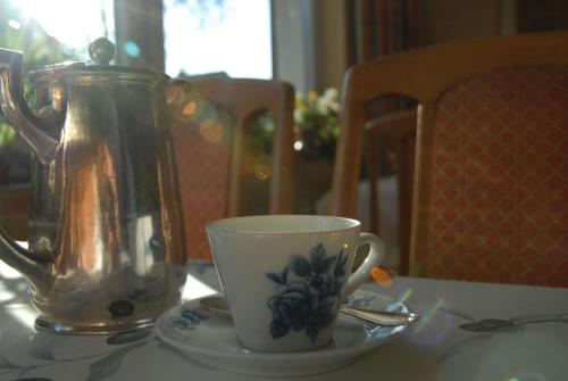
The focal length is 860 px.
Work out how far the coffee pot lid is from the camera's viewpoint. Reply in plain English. The coffee pot lid sits about 55.9 cm away.
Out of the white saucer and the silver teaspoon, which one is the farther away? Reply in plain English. I'd go with the silver teaspoon.
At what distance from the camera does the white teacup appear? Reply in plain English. Roughly 49.4 cm.
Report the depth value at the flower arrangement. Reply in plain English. Approximately 265.0 cm.
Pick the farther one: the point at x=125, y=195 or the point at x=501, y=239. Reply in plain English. The point at x=501, y=239 lies farther out.
